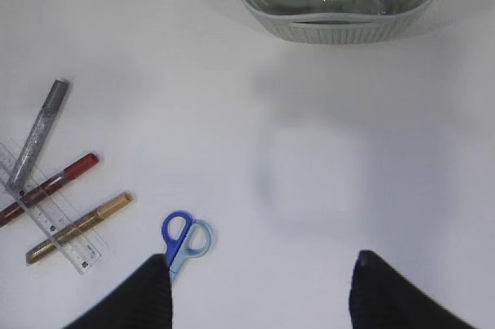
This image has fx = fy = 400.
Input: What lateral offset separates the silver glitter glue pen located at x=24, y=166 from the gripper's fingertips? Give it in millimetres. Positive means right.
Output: -239
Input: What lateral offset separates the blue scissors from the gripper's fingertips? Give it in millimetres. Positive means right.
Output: -72
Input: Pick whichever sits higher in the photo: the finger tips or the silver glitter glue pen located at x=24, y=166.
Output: the silver glitter glue pen located at x=24, y=166
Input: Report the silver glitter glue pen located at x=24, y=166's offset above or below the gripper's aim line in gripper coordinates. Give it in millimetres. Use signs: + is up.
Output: -88
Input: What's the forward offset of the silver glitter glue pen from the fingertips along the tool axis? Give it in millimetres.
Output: 296
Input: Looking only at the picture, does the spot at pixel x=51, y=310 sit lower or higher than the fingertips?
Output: lower
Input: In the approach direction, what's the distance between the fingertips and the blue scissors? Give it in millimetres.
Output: 228
